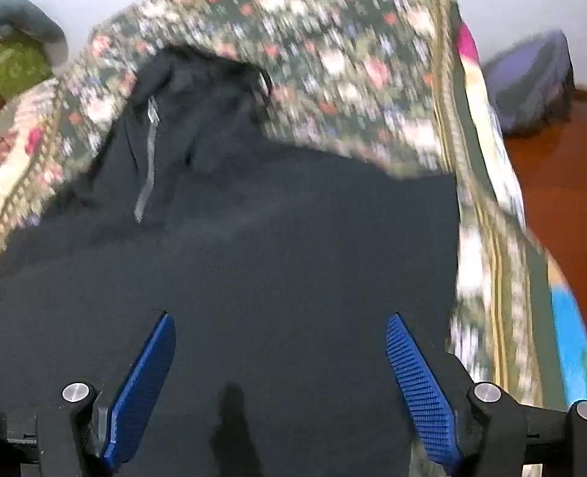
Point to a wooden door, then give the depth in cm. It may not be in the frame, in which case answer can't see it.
can't see it
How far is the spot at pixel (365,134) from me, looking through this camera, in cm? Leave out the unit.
46.3
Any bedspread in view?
Yes.
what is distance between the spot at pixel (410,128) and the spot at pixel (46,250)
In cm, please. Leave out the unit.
47.3
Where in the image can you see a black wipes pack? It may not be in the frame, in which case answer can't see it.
can't see it
